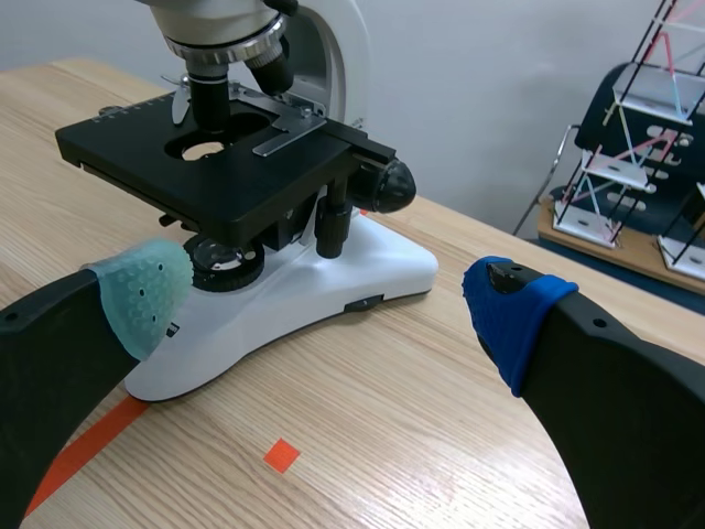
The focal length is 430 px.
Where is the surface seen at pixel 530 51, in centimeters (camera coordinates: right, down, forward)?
(47.6, -58.9, 119.1)

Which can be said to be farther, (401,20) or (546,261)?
(401,20)

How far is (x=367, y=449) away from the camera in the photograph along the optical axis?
12.74 inches

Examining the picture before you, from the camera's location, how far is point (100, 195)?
0.503 meters

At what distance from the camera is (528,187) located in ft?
4.777

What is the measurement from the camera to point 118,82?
751mm

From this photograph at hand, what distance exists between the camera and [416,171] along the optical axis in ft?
4.822

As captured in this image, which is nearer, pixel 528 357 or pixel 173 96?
pixel 528 357

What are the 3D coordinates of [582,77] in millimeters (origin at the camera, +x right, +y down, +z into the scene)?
(630, -523, 1208)

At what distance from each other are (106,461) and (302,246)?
0.694 feet

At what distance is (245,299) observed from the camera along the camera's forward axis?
1.069 feet

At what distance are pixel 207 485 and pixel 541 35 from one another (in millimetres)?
1306

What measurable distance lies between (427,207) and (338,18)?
348 mm

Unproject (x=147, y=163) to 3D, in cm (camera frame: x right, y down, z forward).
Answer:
(-11.8, -5.5, 23.7)

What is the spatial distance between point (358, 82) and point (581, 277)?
0.370 metres

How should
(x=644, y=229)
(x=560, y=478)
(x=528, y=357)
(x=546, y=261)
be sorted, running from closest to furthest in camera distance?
(x=528, y=357) → (x=560, y=478) → (x=546, y=261) → (x=644, y=229)

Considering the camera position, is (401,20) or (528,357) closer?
(528,357)

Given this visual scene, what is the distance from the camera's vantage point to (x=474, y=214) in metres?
1.545

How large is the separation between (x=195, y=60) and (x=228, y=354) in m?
0.207

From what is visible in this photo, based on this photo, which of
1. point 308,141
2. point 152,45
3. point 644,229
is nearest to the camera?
point 308,141

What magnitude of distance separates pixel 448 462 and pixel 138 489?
0.218m

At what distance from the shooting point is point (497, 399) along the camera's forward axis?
1.227ft

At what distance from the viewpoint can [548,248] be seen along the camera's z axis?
108.1 centimetres
